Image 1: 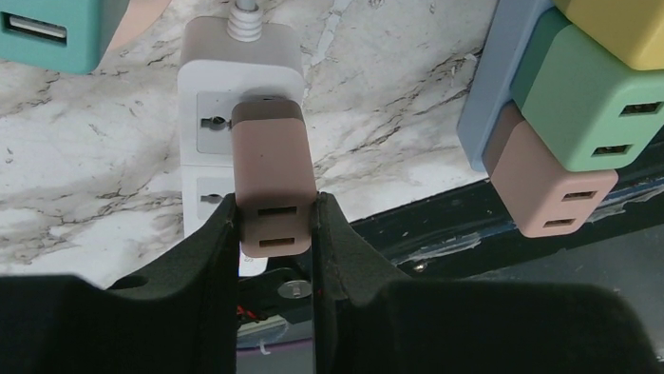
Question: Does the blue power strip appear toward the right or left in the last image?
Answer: Right.

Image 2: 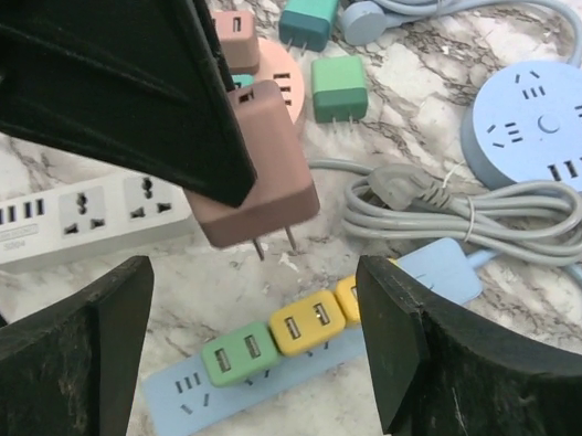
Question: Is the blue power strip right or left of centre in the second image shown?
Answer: Left.

